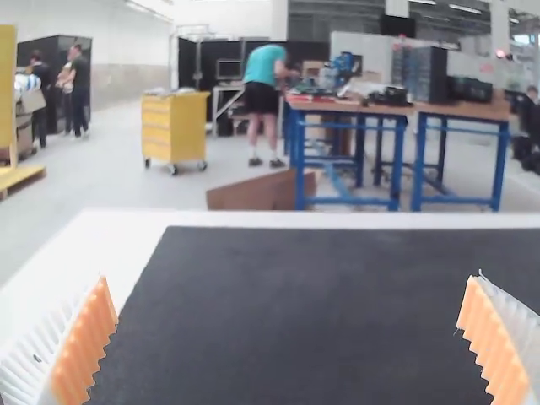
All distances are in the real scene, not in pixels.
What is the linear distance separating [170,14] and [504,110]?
314.55 inches

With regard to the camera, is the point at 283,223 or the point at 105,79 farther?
the point at 105,79

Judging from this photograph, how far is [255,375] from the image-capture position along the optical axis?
49.7 cm

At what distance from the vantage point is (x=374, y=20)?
8067mm

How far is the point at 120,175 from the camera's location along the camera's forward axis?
4.250 m

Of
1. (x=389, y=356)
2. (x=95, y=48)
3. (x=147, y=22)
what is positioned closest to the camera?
(x=389, y=356)

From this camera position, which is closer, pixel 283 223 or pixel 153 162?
pixel 283 223

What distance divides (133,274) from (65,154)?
526.9 cm

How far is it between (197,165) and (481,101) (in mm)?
2898

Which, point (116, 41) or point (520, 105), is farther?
point (116, 41)

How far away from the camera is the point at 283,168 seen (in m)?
4.931

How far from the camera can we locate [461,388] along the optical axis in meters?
0.464

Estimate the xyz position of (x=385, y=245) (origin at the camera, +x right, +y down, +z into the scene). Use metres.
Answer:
(0.187, 0.068, 0.910)

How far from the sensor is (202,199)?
11.845ft

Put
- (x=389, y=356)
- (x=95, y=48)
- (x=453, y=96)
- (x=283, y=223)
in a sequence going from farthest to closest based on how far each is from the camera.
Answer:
(x=95, y=48) → (x=453, y=96) → (x=283, y=223) → (x=389, y=356)

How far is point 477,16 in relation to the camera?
26.346ft

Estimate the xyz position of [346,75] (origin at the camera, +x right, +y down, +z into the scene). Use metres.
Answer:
(0.439, -1.078, 3.559)

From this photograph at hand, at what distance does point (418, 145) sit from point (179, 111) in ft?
7.850

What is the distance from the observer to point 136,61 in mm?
8431

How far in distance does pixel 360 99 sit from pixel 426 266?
237.1 centimetres

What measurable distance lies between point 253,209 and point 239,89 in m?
4.253

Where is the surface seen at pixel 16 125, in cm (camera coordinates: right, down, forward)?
(-342.6, -107.0, 474.6)

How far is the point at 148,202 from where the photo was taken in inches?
135.56
